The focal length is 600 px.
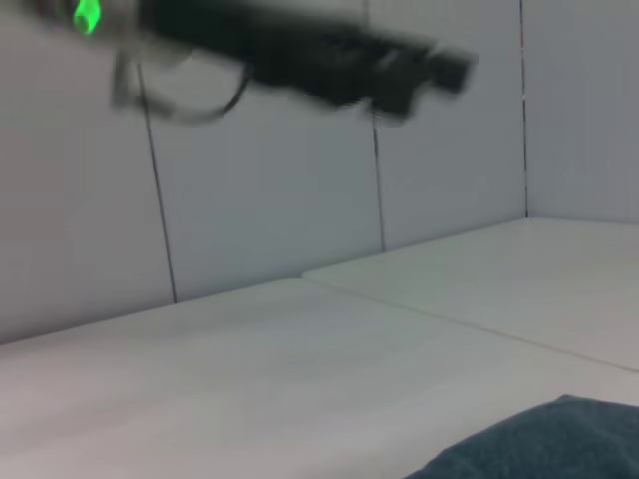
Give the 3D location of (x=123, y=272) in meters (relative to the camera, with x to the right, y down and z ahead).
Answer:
(-0.288, 0.046, 0.865)

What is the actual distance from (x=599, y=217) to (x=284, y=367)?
0.865 m

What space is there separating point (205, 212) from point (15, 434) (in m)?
0.461

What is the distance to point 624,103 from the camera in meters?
1.141

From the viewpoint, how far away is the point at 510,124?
129.0 centimetres

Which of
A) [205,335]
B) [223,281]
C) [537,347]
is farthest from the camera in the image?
[223,281]

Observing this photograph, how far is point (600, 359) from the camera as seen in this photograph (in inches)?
21.96

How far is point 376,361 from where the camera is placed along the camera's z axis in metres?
0.602

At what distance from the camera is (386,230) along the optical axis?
1.126 m

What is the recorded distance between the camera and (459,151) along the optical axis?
121.1 centimetres

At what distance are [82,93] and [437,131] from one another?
648mm

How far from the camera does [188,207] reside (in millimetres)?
907

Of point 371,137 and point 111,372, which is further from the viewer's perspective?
point 371,137

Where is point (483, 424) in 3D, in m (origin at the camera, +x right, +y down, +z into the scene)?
(0.119, 0.139, 0.460)

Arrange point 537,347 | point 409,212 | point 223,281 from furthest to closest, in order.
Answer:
point 409,212 → point 223,281 → point 537,347

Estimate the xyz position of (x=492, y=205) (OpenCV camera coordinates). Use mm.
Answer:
(353, -76, 1283)

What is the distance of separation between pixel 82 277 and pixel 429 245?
617mm

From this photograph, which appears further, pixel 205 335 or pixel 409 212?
pixel 409 212

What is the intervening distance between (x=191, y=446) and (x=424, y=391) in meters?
0.200

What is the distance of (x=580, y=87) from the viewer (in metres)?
1.208

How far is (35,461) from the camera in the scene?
468 mm

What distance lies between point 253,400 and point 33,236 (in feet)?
1.433

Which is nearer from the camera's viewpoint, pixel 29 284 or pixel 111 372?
pixel 111 372
